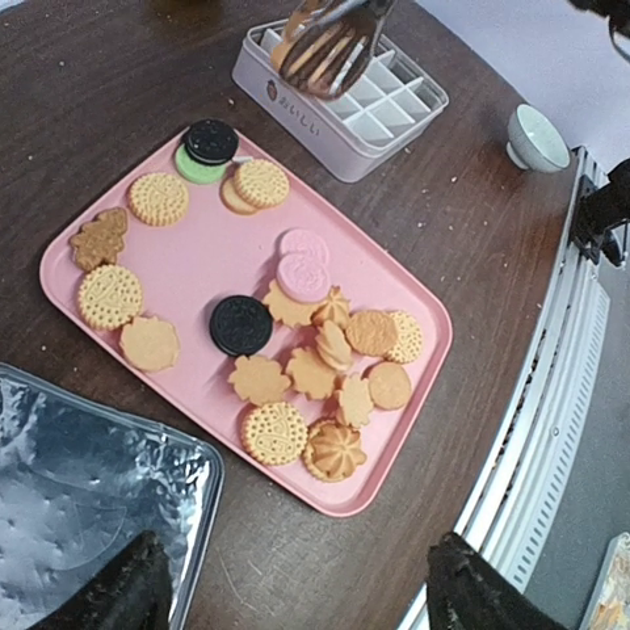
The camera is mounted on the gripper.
For a robot that picked up the round tan cookie at [109, 295], which way would it carry it to reach the pink tray at [218, 255], left or right in the frame?
[1] right
[2] left
[1] right
To line up with the brown cookie at [97, 243], should the gripper head left or head right?
[1] left
[2] right
[1] left
gripper close to the tan flower cookie at [314, 377]: should it move right or left to back off?
[1] left
[2] right
[1] left
Tell me if the tan flower cookie at [314, 377] is up or down from the pink tray at [218, 255] in this photo.
[1] down
[2] up
[1] down
